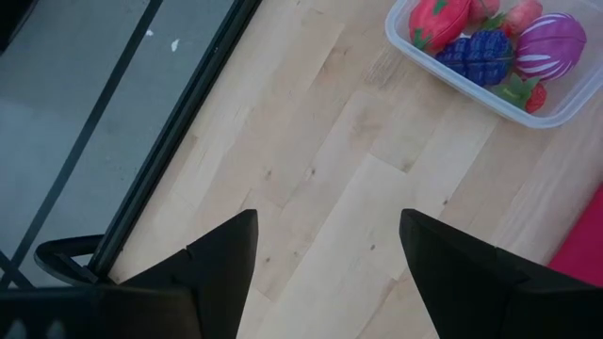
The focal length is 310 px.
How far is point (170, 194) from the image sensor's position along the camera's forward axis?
384 millimetres

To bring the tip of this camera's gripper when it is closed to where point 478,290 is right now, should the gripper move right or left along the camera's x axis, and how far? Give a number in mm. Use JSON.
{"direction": "right", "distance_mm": 28}

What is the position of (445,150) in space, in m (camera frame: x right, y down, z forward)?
(0.142, -0.023, 0.306)

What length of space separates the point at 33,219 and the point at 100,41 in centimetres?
99.8

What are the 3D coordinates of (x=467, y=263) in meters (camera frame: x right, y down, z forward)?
(0.037, 0.021, 0.069)

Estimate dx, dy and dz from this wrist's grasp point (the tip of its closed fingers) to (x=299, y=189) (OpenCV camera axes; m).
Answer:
(-0.015, 0.000, 0.232)

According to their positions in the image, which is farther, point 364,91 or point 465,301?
point 364,91

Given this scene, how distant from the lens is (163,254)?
1.242 feet

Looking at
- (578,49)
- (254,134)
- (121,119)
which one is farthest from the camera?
(121,119)

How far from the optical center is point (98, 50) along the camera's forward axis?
1.572 metres

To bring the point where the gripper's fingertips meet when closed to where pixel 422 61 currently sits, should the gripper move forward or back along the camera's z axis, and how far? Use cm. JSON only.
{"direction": "forward", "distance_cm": 15.9}

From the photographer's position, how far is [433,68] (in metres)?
0.266

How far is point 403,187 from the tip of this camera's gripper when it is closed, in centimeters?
22.3

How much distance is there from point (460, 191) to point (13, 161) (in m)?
2.221

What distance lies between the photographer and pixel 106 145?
59.13 inches

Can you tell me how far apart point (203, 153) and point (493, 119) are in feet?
1.055

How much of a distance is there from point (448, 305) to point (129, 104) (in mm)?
1708

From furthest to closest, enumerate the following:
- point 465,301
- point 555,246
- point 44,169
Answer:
point 44,169, point 555,246, point 465,301

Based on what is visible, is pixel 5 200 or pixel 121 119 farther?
pixel 5 200

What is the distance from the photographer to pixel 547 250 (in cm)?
27.5

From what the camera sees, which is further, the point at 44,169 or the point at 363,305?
the point at 44,169

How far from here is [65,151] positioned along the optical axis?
1572 millimetres

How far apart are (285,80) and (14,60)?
2.202m

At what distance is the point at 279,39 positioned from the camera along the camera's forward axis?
364 millimetres

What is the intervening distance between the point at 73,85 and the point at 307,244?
1.839 meters

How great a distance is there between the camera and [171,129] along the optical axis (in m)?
0.372

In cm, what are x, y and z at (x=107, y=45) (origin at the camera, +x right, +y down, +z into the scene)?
(-101.0, -65.5, 155.7)
